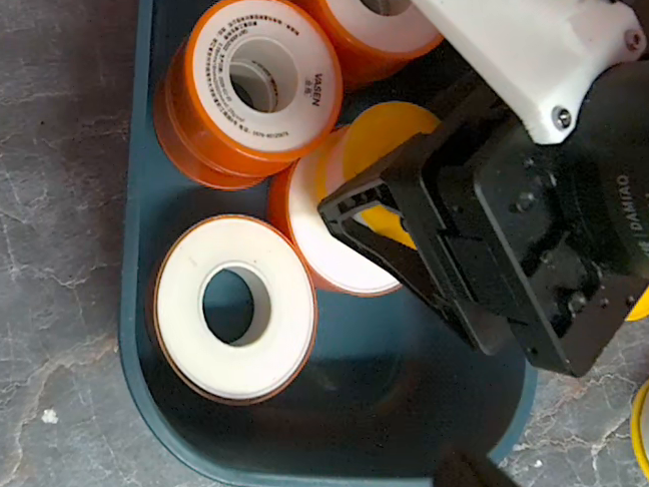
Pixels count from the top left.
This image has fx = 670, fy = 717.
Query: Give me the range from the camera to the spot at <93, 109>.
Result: 300 millimetres
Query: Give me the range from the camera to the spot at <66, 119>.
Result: 294 millimetres
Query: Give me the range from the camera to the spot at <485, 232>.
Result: 210 millimetres
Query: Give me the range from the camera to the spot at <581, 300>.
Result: 226 millimetres
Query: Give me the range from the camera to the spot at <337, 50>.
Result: 305 millimetres
